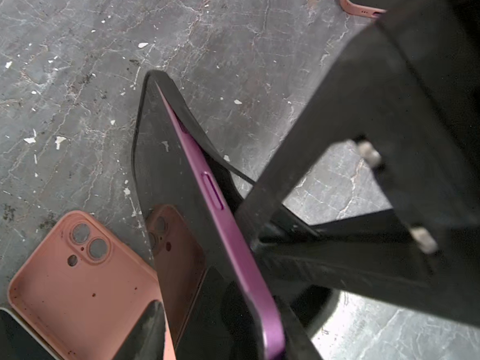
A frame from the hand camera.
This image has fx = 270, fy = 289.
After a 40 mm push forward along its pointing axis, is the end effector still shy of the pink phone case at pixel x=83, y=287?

Yes

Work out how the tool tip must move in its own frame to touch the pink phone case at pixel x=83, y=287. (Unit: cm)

Measured from the fingertips in the end effector's frame, the pink phone case at pixel x=83, y=287 lies 9.5 cm to the left, 7.7 cm down and 7.8 cm forward.

